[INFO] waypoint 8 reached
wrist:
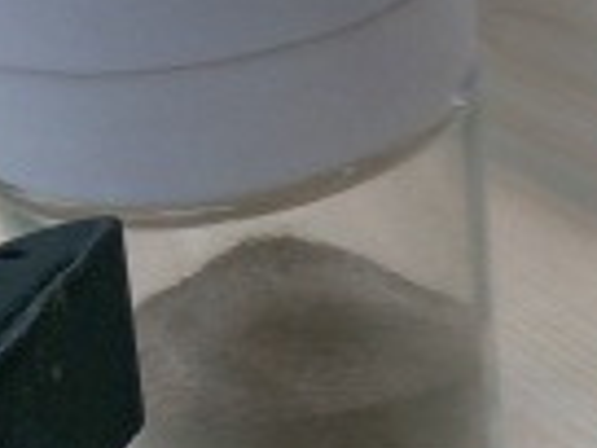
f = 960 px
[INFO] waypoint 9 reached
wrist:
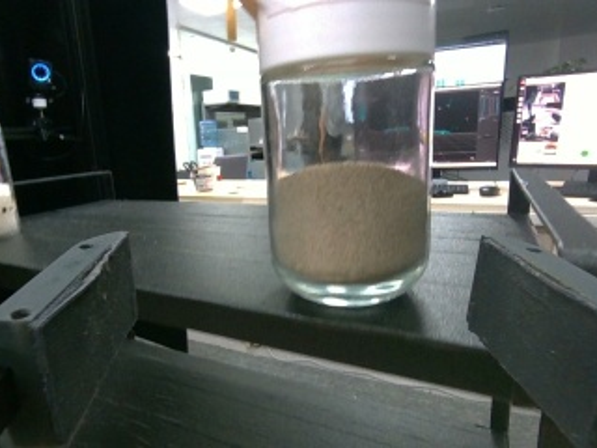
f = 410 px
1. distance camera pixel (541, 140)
roughly 163.0 centimeters
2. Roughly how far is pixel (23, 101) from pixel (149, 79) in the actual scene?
roughly 40.2 centimeters
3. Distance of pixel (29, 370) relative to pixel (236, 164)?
roughly 378.6 centimeters
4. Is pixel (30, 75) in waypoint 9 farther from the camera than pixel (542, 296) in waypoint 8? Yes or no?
yes
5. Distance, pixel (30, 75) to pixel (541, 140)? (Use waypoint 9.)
roughly 181.2 centimeters
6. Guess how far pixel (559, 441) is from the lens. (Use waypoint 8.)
roughly 23.3 centimeters
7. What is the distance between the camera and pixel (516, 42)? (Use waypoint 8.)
roughly 41.4 centimeters
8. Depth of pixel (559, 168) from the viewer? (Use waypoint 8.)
roughly 33.0 centimeters
